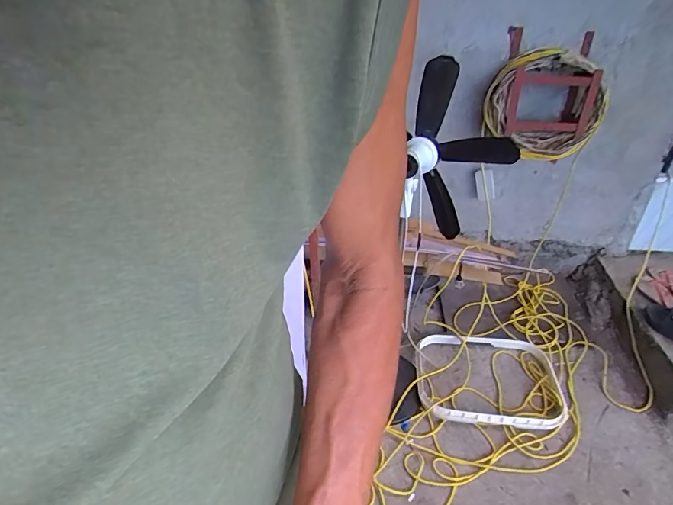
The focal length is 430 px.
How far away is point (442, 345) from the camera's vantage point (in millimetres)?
1560

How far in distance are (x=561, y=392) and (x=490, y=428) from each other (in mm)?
290

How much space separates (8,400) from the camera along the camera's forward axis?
0.178 metres

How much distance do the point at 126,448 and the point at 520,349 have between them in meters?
1.524

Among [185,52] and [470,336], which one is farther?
[470,336]

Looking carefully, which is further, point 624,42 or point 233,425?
point 624,42

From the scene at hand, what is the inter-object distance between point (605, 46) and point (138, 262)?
5.118 ft

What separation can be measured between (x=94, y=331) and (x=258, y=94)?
123 mm

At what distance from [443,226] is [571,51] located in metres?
0.679

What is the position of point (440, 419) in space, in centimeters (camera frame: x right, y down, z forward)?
(31.5, 50.5, 129.9)

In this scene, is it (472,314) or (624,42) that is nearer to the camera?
(624,42)

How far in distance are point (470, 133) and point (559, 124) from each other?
268 millimetres

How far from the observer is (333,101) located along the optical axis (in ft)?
0.663

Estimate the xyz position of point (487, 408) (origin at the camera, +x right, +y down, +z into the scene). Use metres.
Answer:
(0.463, 0.479, 1.318)

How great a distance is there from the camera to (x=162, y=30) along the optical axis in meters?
0.151

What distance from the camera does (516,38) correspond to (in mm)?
1242

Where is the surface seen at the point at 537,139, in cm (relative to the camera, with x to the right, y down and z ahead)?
(62.7, -35.3, 133.9)

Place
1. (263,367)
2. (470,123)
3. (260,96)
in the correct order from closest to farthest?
(260,96), (263,367), (470,123)

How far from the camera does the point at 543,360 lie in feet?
4.763

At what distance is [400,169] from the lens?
287 mm

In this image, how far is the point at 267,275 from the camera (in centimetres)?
23.8

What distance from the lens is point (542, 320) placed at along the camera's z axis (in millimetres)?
1584

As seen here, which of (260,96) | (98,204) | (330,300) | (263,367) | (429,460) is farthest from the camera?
(429,460)
